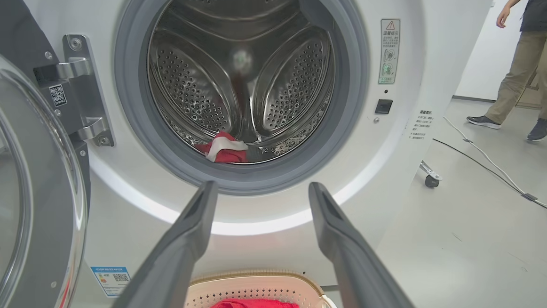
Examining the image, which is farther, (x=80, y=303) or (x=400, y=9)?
(x=80, y=303)

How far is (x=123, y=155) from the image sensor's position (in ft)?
1.013

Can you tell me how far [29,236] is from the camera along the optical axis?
0.177 metres

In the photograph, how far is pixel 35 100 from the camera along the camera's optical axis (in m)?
0.172

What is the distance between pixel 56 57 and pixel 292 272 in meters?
0.481

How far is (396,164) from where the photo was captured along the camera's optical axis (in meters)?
0.351

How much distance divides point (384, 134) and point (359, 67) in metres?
0.111

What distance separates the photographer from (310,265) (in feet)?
1.502

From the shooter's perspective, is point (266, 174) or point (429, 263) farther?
point (429, 263)

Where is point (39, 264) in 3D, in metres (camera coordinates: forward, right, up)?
(0.188, -0.206, -0.097)

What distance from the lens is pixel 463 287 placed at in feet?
1.913

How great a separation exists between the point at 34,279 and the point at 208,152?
242 millimetres

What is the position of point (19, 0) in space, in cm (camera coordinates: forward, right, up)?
(16.3, -20.5, 12.4)

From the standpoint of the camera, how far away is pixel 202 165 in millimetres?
355

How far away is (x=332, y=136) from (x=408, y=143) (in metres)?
0.110

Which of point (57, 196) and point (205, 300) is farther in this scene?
point (205, 300)

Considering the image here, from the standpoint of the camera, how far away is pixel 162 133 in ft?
1.024
